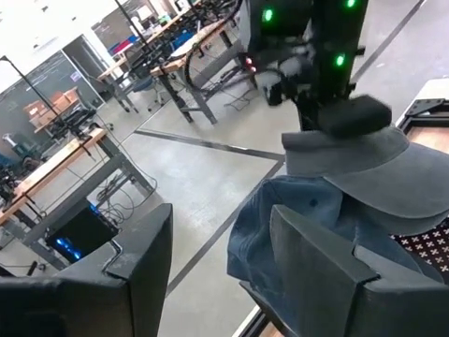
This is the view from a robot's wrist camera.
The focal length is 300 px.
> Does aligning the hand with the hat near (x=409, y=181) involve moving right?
yes
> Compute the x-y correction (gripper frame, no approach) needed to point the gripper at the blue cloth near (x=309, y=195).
right: 0.128 meters, down: 0.099 meters
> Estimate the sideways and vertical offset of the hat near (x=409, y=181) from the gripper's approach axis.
right: 0.233 meters, down: 0.073 meters
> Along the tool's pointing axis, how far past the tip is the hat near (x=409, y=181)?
0.223 meters
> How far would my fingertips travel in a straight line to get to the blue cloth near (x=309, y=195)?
0.292 meters
